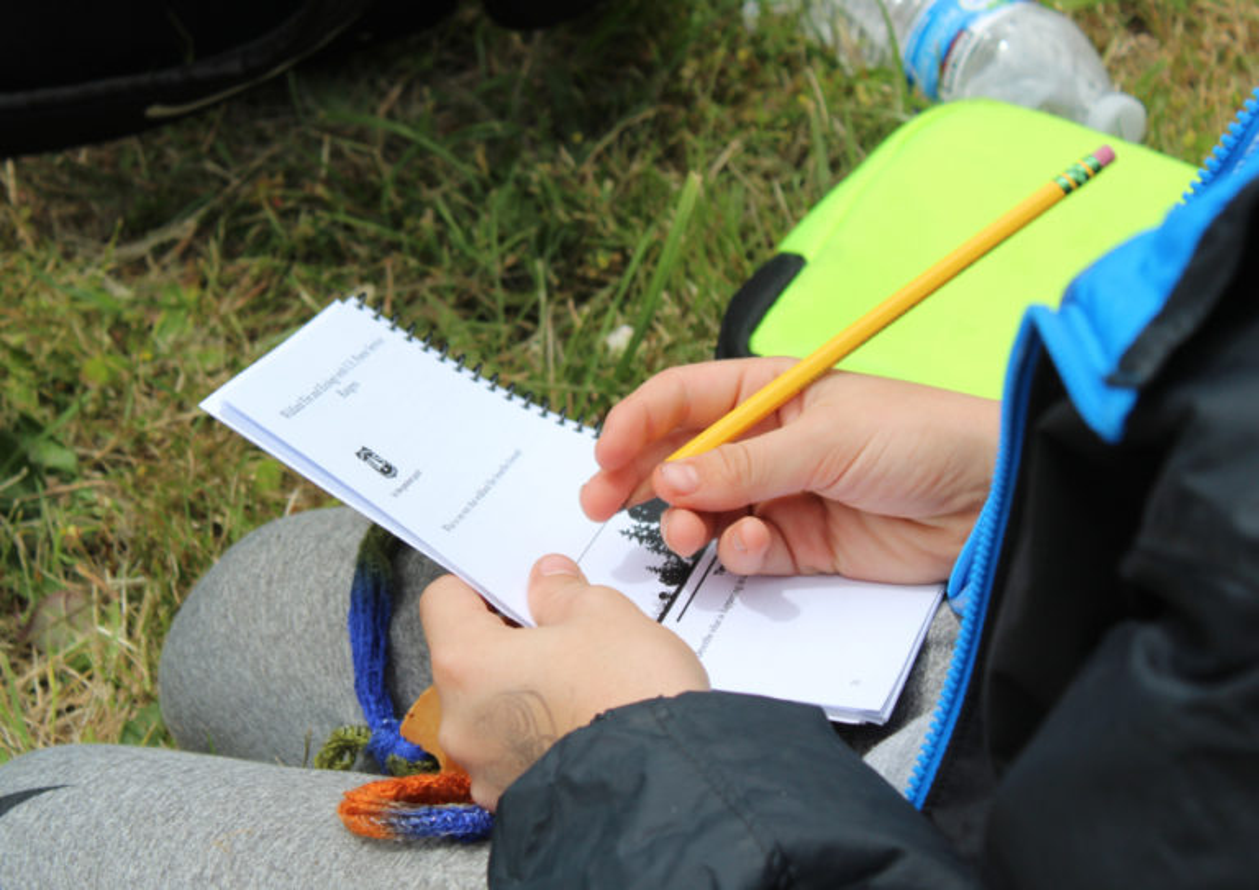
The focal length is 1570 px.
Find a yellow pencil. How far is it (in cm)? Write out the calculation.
Pixel: (892, 307)
Endpoints: (669, 458), (1112, 149)
Size in pixels = √((1112 − 669)² + (458 − 149)²) = 540 px
True size ≈ 16.2 cm
Distance = focal length × true size ÷ size in pixels = 1570 × 16.2 ÷ 540 = 47.1 cm
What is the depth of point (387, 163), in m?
0.736
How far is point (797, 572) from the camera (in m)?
0.440
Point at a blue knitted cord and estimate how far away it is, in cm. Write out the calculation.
Pixel: (382, 707)
Endpoints: (363, 536), (428, 835)
Size in pixels = √((428 − 363)² + (835 − 536)²) = 306 px
True size ≈ 8.6 cm
Distance = focal length × true size ÷ size in pixels = 1570 × 8.6 ÷ 306 = 44.1 cm
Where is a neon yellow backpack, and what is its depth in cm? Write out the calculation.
Pixel: (938, 218)
Endpoints: (718, 343), (1184, 163)
Size in pixels = √((1184 − 718)² + (343 − 163)²) = 500 px
True size ≈ 17.4 cm
Distance = focal length × true size ÷ size in pixels = 1570 × 17.4 ÷ 500 = 54.6 cm
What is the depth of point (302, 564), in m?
0.486
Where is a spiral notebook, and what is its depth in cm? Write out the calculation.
Pixel: (530, 510)
Endpoints: (254, 366), (904, 681)
Size in pixels = √((904 − 254)² + (681 − 366)²) = 722 px
True size ≈ 19.8 cm
Distance = focal length × true size ÷ size in pixels = 1570 × 19.8 ÷ 722 = 43.1 cm
